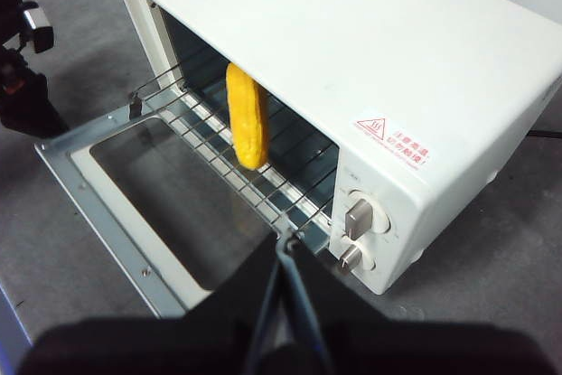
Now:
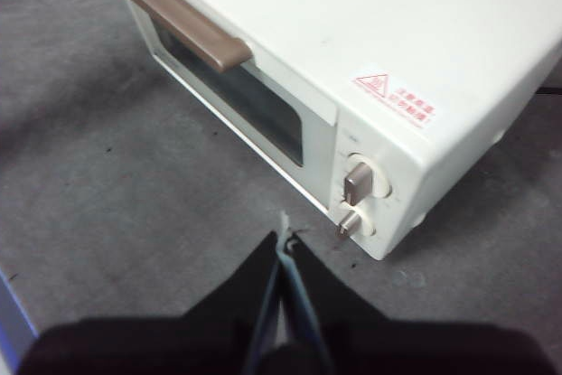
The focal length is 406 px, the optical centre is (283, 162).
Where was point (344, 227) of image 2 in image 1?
[345, 261]
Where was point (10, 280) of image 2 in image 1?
[17, 307]
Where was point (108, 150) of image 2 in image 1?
[117, 180]
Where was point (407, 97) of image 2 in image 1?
[403, 140]
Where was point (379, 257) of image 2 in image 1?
[380, 292]
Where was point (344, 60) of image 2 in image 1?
[346, 104]
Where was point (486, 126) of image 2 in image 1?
[479, 167]
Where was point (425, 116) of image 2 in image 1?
[420, 158]
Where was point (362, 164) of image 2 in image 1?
[362, 201]
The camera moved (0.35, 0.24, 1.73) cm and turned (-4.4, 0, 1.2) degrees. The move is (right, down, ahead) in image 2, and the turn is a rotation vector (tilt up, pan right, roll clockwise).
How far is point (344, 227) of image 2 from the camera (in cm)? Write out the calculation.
Same point in image 1: (345, 261)
Lens distortion: small
Corrected for the turn = (345, 261) rotated by (4.4, 0, -1.2) degrees = (346, 227)
Parallax in x = 346 - 344 = 2 px, too small to triangulate
Depth ≈ 31.6 cm
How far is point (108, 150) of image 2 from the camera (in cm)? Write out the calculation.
Same point in image 1: (117, 180)
Lens distortion: small
Corrected for the turn = (117, 180) rotated by (4.4, 0, -1.2) degrees = (117, 152)
Parallax in x = 117 - 108 = 9 px, too small to triangulate
Depth ≈ 47.1 cm
